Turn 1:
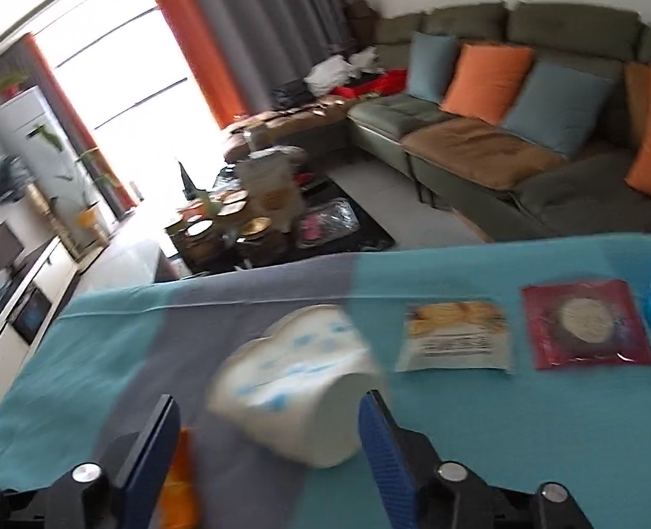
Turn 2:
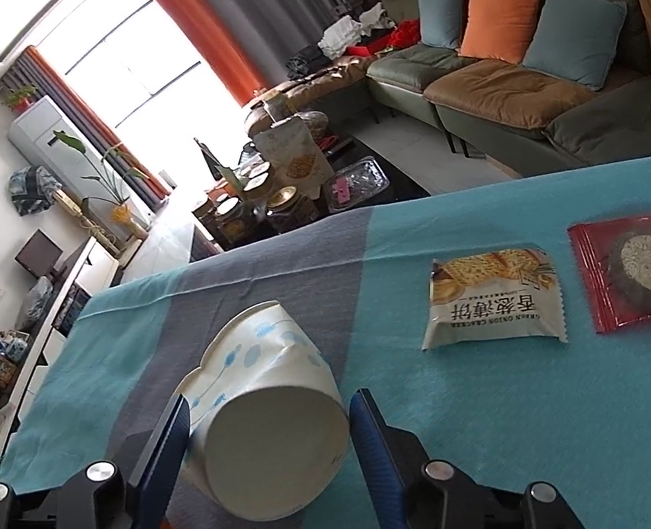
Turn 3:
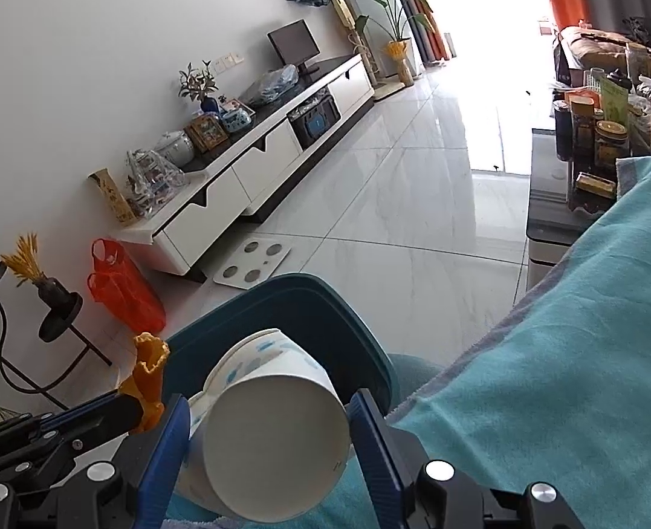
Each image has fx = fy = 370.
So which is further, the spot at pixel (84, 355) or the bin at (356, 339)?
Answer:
The spot at pixel (84, 355)
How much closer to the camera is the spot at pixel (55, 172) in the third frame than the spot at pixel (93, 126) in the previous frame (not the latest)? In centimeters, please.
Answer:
154.9cm
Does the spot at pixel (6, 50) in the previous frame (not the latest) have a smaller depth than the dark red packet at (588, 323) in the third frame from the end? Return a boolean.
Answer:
False
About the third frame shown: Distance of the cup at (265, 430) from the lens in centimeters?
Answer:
Approximately 9.9cm
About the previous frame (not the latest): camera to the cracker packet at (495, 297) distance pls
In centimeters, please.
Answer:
Approximately 13.9cm
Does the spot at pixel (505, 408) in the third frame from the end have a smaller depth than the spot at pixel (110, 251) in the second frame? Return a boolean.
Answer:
True
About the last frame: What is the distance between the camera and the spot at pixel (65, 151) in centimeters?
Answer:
Approximately 129.3cm
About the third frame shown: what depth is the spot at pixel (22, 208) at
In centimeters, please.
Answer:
Approximately 116.4cm
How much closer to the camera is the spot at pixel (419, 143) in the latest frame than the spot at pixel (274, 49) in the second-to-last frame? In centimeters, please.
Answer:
102.8cm
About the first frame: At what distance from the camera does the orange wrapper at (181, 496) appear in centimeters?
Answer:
Approximately 15.1cm
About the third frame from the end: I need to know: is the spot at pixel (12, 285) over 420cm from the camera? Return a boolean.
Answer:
False
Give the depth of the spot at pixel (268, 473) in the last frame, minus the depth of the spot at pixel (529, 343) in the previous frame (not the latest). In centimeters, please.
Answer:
-3.3cm
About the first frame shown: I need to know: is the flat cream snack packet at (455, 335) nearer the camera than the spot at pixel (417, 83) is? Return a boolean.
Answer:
True
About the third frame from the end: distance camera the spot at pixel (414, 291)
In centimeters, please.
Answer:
Approximately 23.6cm
